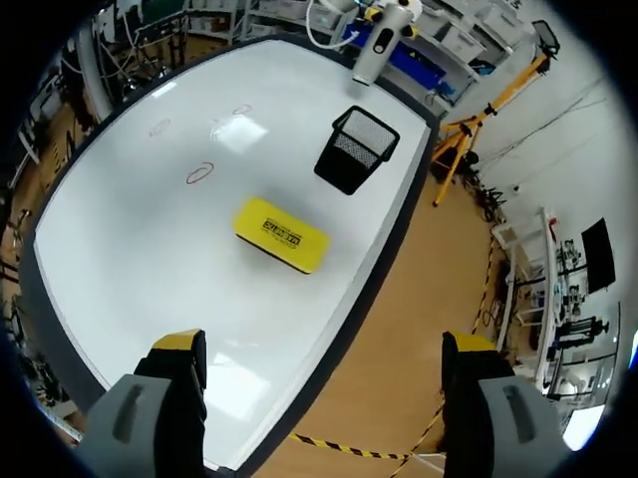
What distance is point 469,149 from the camera at, in cm? Digits only.
Answer:
149.2
Let me check the distance from point 469,149 to point 439,211. Give it in cm. Digits only.
Answer:
75.4
Distance of point 149,263 from the lens, in cm? Digits only.
Answer:
19.4
Nearer to camera: point 175,322, or point 439,211?
Answer:
point 175,322
Estimate the camera's range to point 418,94. Give it in cm. Digits only.
Answer:
127.2
